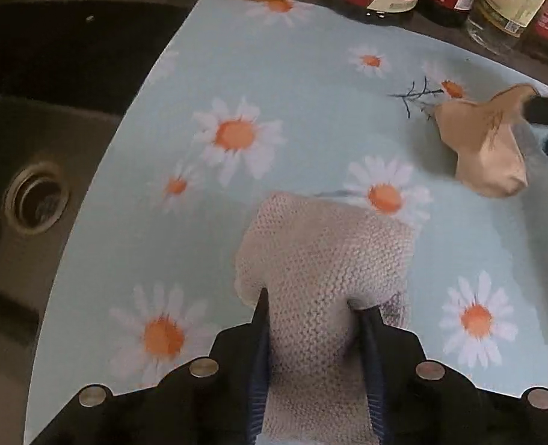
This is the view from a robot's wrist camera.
the point at column 246, row 381 z distance from camera = 0.078 m.
pale knitted cloth pixel = column 325, row 269
sensor-to-point at column 9, row 282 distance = 0.380 m.
which nearer the point at column 521, row 266 vs the daisy-print mat at pixel column 270, row 65 = The point at column 521, row 266.
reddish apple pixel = No reddish apple visible.
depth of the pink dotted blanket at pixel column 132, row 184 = Not found.
